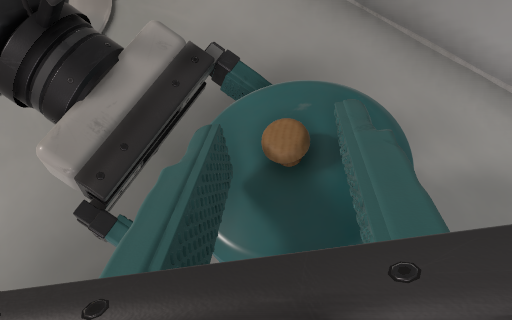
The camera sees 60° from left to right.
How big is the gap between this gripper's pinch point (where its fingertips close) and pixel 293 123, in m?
0.010

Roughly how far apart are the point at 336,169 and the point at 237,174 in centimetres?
4.6

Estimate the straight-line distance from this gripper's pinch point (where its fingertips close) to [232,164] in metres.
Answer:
0.034

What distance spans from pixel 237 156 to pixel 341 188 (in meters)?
0.052

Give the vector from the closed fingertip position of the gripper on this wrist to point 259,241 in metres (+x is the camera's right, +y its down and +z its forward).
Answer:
(-0.009, 0.043, 0.003)

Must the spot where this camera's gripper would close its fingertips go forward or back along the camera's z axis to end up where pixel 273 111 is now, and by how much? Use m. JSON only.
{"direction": "forward", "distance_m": 0.036}

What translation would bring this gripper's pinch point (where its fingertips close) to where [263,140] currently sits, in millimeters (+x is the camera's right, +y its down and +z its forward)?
(-8, 0, 5)

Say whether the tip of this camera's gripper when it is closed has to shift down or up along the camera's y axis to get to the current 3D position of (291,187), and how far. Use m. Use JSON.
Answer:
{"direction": "down", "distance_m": 0.021}

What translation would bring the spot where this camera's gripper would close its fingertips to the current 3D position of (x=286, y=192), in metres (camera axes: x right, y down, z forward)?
(0.003, 0.023, 0.008)

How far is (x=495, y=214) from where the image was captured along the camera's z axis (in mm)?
315

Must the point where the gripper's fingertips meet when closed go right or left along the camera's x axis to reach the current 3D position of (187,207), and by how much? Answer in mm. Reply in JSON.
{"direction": "left", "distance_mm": 30}

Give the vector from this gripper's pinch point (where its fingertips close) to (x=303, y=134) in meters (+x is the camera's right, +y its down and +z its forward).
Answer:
(0.009, -0.002, 0.002)

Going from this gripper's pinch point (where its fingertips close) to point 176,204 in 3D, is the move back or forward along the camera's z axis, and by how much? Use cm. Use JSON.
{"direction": "back", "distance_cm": 5.9}

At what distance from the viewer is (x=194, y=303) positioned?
0.070m

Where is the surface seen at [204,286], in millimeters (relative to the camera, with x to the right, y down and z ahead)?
(-9, 21, 73)

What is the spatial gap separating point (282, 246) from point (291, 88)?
8.7 centimetres

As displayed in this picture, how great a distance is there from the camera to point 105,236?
24.5cm

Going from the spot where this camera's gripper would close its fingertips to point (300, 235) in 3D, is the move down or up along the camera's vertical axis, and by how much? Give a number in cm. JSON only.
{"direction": "down", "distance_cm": 4.0}

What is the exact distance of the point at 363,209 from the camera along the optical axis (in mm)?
110

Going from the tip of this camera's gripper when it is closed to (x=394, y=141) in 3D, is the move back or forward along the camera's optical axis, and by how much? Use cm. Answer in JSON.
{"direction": "back", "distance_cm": 5.3}
